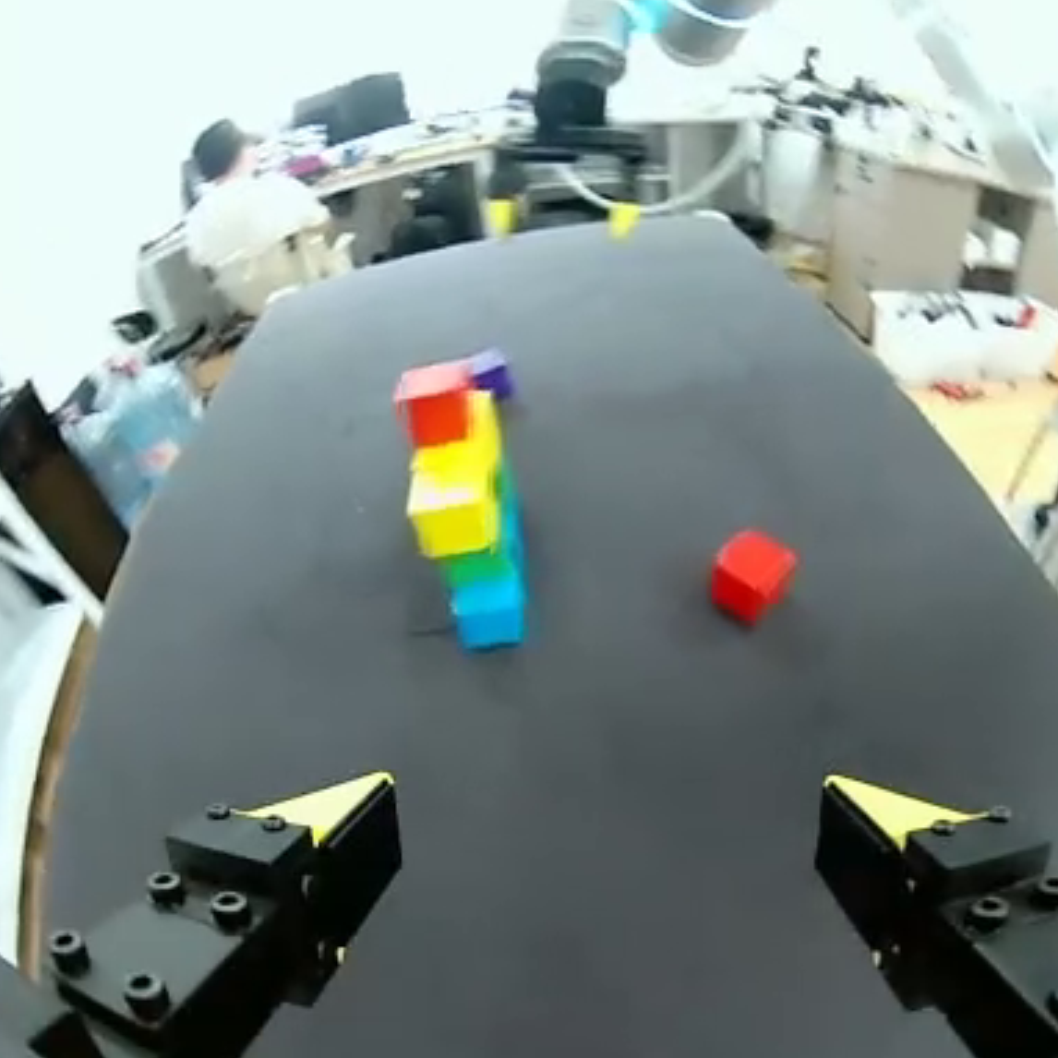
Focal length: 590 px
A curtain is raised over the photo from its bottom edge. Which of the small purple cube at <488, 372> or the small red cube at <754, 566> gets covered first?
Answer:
the small red cube
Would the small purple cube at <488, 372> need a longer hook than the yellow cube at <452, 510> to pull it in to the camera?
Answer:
yes
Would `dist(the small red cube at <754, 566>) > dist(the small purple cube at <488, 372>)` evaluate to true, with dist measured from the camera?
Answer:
no
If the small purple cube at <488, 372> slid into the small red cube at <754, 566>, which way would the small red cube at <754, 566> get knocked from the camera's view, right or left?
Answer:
right
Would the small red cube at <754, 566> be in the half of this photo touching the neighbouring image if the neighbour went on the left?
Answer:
no
